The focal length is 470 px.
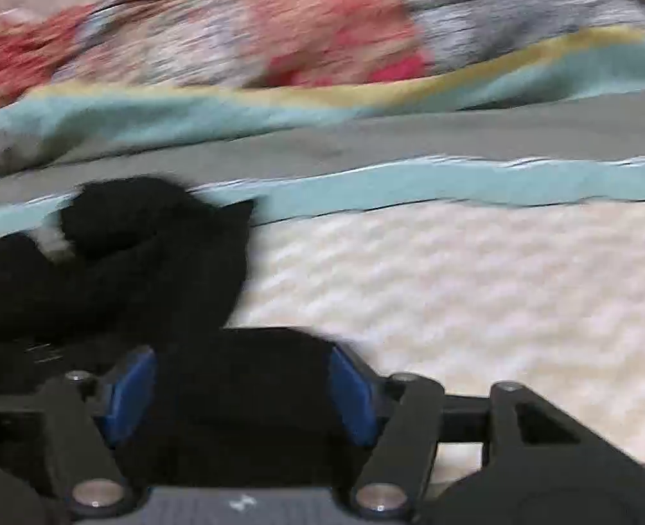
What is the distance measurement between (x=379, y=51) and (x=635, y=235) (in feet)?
1.489

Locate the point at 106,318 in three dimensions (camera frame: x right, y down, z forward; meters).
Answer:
(-0.152, 0.042, 0.317)

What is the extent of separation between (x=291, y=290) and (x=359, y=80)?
0.405m

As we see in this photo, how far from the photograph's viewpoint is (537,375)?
0.262 m

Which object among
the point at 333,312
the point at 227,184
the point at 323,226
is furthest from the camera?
the point at 227,184

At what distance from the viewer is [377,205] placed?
1.488 feet

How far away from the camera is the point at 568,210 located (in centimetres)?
40.8

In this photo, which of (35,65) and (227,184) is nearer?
(227,184)

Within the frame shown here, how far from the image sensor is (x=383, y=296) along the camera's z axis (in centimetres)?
34.8

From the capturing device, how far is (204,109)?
2.060 feet

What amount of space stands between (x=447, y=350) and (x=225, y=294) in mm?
164

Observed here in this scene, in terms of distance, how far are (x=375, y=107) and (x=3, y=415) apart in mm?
596

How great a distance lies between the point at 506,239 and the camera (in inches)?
15.03

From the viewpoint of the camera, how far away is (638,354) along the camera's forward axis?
0.259m

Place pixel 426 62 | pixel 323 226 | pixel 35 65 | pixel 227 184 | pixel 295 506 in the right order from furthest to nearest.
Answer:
pixel 35 65, pixel 426 62, pixel 227 184, pixel 323 226, pixel 295 506

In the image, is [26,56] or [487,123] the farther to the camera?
[26,56]

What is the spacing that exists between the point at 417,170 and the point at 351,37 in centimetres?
29.3

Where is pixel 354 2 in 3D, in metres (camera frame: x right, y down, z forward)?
(0.063, -0.394, 0.663)

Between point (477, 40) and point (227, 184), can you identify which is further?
point (477, 40)

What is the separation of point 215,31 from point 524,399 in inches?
29.04

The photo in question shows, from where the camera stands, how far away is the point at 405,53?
25.98 inches

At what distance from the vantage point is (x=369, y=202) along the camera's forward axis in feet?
1.514

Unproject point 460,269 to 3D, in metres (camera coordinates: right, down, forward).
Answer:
(0.107, 0.006, 0.359)
